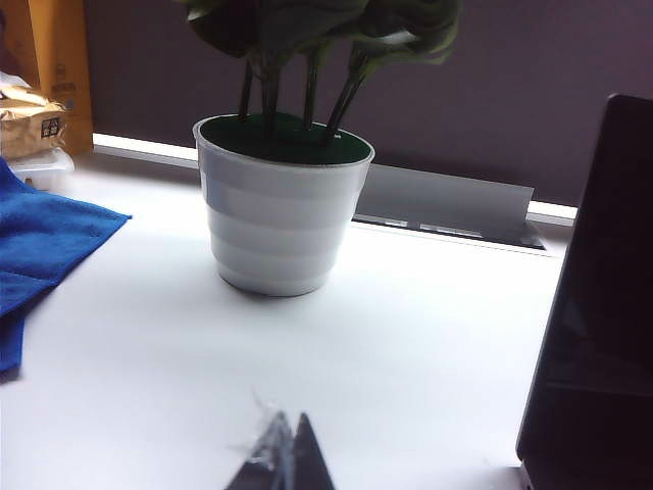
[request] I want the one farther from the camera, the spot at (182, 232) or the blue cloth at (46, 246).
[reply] The spot at (182, 232)
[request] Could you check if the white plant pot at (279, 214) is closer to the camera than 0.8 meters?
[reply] Yes
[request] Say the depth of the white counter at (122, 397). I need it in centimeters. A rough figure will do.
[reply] Around 29 centimeters
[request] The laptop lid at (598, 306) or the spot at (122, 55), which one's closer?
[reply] The laptop lid at (598, 306)
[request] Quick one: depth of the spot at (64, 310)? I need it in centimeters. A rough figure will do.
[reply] Around 36 centimeters
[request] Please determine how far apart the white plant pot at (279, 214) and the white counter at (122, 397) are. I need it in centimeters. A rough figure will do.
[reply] Around 17 centimeters
